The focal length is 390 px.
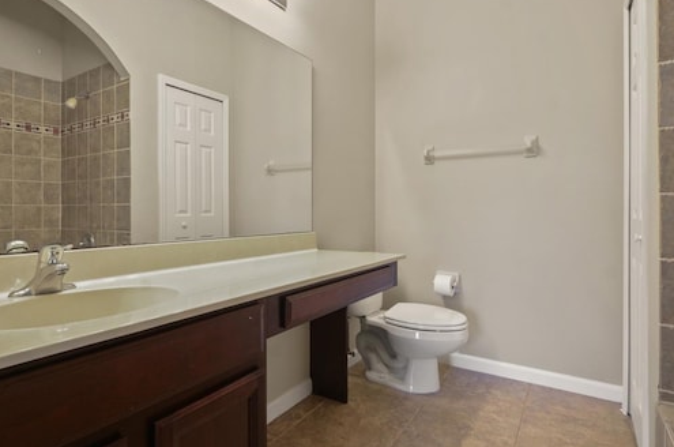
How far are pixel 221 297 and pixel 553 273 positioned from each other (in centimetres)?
189

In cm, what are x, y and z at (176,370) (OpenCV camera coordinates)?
(-33, 30, 81)

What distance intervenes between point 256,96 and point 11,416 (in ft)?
4.71

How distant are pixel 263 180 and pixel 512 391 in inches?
67.4

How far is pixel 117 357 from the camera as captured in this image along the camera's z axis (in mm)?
699

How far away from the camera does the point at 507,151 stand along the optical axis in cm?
221

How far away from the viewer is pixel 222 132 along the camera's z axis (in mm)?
1560

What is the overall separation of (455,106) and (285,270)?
5.21 feet

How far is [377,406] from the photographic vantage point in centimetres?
197

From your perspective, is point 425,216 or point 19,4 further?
point 425,216

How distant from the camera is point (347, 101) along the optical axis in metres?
2.35

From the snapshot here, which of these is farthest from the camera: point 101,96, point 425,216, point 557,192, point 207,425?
point 425,216

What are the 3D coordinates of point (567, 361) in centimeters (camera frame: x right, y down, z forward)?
(123, 74, 213)

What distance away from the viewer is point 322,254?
6.35ft

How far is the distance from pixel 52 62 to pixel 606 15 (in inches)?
95.2

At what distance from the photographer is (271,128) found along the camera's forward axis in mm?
1808

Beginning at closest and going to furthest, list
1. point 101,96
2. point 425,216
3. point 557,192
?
point 101,96
point 557,192
point 425,216

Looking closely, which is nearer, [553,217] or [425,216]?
[553,217]

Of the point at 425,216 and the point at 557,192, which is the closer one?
the point at 557,192

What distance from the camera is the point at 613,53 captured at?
1.93 metres

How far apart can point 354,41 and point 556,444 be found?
7.63 ft

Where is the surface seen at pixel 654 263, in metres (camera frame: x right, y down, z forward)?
(1.05, 0.13, 1.30)

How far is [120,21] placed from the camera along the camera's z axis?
3.99 feet
